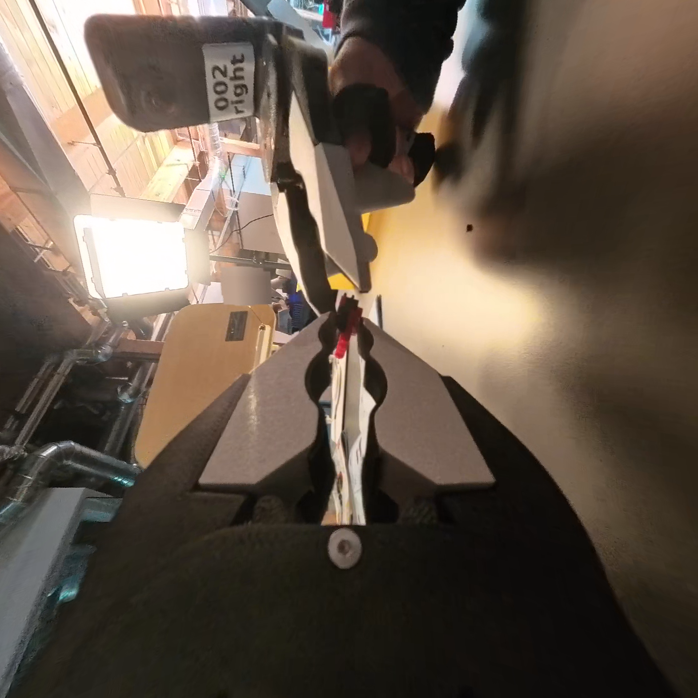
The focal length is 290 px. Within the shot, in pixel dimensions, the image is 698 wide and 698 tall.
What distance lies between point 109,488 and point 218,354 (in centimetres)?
348.7

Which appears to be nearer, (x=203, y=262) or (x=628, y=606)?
(x=628, y=606)

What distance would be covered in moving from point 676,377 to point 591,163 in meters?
0.067

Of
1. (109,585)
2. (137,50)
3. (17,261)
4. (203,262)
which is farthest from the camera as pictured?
(17,261)

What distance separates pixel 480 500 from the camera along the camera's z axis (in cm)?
6.2

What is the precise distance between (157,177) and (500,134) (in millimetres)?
6059

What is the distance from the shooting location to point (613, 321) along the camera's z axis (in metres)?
0.078

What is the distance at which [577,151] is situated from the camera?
0.307 feet

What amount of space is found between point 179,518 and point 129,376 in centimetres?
394.9

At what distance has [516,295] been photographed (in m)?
0.115

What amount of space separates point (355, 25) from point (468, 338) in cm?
18.7

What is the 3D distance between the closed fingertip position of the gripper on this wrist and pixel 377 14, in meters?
0.169

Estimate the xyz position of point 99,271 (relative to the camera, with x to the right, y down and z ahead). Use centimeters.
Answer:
(-64.2, -20.1, 75.4)

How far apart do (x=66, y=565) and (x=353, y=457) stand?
159.96 inches

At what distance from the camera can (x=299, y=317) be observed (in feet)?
9.566

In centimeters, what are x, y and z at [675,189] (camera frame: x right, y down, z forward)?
(7.5, -3.6, 6.7)

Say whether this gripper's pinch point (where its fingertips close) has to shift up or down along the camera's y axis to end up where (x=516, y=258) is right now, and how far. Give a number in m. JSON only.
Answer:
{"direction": "up", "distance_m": 0.021}

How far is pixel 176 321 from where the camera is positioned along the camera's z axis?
0.641m

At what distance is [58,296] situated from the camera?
2.528m

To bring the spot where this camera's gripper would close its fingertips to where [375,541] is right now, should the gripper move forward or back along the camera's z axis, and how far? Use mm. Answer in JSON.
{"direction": "back", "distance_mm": 101}

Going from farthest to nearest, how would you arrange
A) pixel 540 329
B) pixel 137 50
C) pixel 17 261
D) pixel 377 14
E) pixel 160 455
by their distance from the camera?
1. pixel 17 261
2. pixel 377 14
3. pixel 137 50
4. pixel 540 329
5. pixel 160 455

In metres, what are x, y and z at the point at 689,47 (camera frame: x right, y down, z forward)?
(0.078, -0.069, 0.067)

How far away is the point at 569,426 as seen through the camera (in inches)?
3.45

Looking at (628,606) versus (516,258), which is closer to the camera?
(628,606)

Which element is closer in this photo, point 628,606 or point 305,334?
point 628,606

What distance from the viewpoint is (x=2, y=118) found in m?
1.716

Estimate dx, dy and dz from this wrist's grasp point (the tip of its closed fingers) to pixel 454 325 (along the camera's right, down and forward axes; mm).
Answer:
(58, 2, 8)
